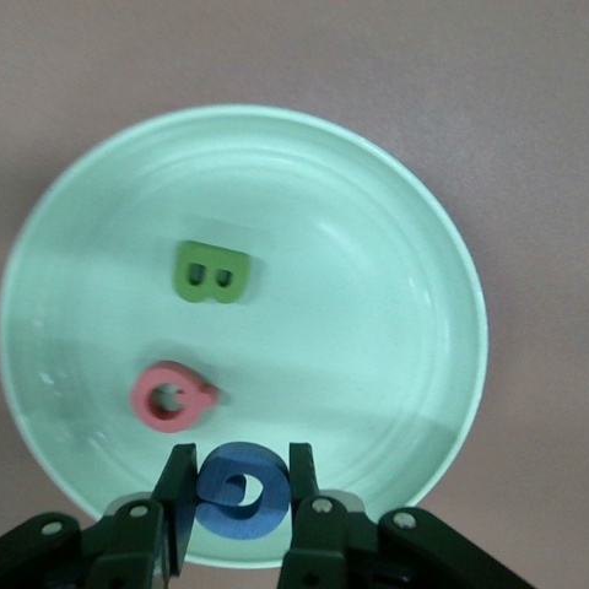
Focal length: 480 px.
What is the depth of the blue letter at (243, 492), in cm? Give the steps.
Actual size ≈ 3.0 cm
Edges: (243, 442), (243, 539)
Size in pixels = 539 − 442 = 97 px
Depth = focal length × actual size ÷ size in pixels = 480 × 3.0 ÷ 97 = 14.8 cm
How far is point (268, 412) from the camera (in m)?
0.22
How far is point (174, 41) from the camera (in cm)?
18.8
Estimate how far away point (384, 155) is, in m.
0.17
